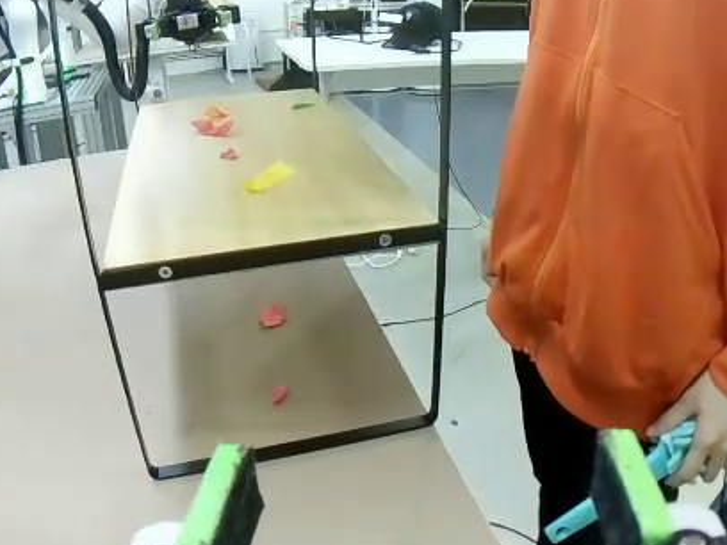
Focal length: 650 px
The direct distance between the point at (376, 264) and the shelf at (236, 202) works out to 209 centimeters.
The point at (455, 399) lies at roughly 177 centimeters from the camera.
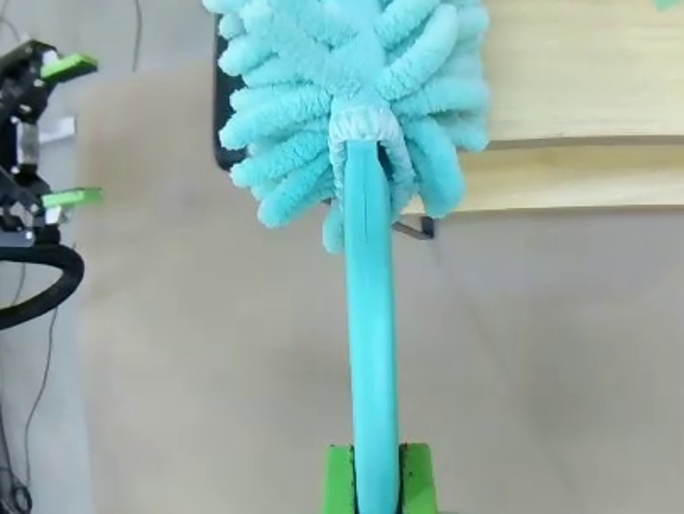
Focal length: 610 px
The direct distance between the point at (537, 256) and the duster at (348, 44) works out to 42 centimeters.
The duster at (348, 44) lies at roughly 12 centimeters from the camera.
